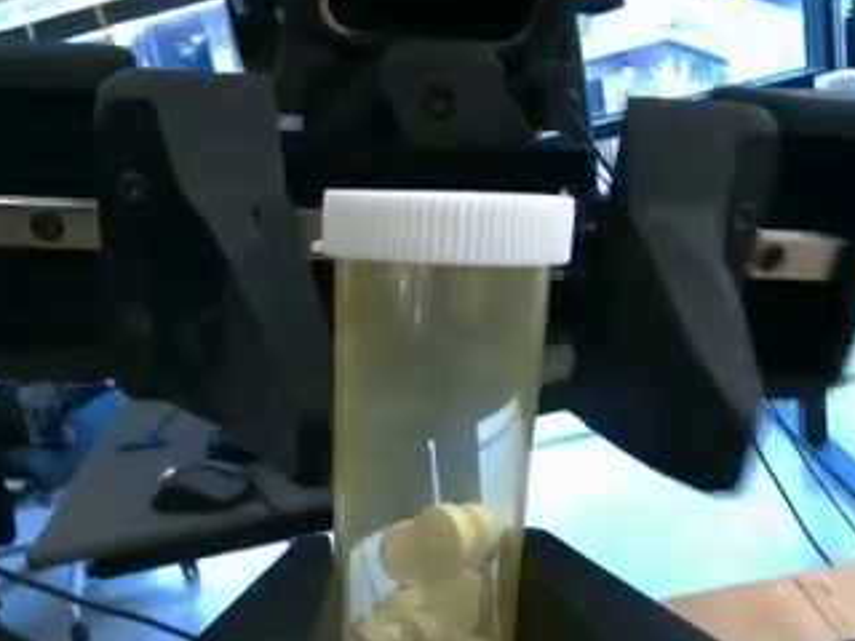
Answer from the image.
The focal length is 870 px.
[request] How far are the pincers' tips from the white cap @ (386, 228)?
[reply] I'd put it at 44 mm.
